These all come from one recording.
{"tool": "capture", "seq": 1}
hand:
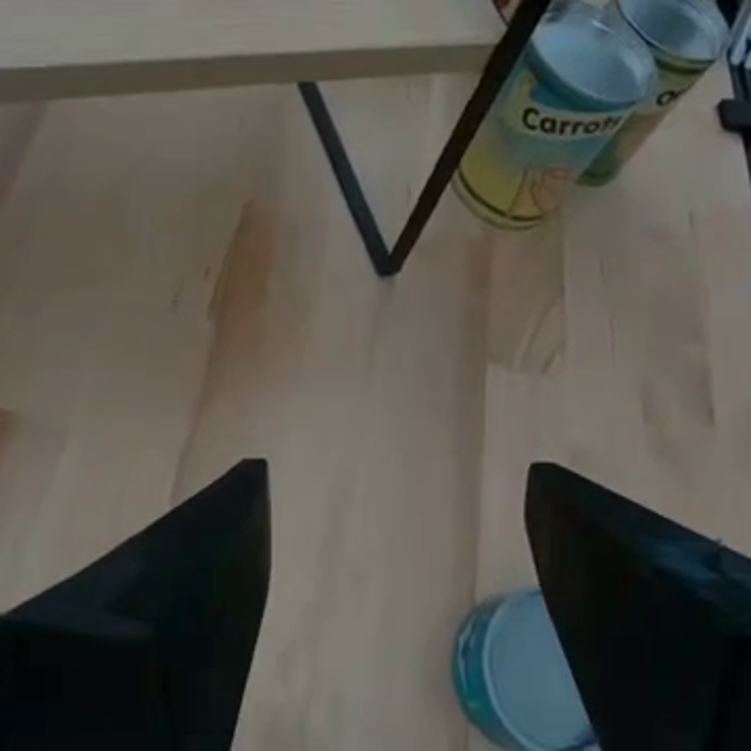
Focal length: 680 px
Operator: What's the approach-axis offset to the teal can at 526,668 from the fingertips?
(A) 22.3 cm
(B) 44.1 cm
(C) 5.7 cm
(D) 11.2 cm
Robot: (D)
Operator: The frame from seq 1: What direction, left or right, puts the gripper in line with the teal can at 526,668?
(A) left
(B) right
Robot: (B)
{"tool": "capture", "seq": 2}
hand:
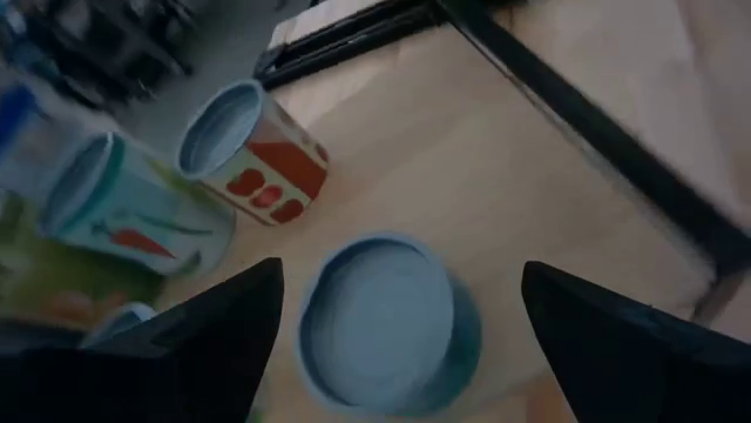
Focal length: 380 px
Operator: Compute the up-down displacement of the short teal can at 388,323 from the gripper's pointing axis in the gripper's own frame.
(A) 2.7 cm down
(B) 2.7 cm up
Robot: (A)
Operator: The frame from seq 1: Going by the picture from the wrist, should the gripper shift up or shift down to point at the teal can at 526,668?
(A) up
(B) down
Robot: (B)
